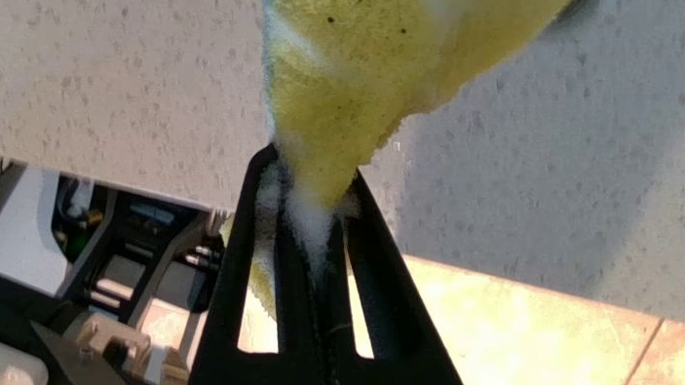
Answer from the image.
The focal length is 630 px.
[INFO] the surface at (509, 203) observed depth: 0.26 m
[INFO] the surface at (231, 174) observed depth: 0.27 m
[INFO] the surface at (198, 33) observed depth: 0.25 m
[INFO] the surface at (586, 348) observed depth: 1.33 m
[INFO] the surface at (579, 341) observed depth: 1.32 m
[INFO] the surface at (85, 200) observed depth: 1.00 m
